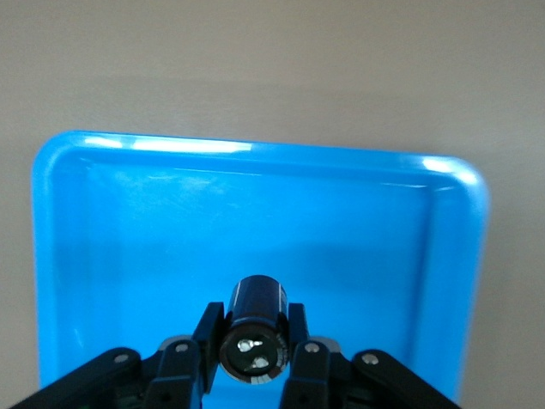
[INFO] distance from pixel (129,254) to pixel (269,138) (mm): 152
[INFO] distance camera to pixel (386,345) (mm): 286
[INFO] pixel (23,123) depth (mm): 268
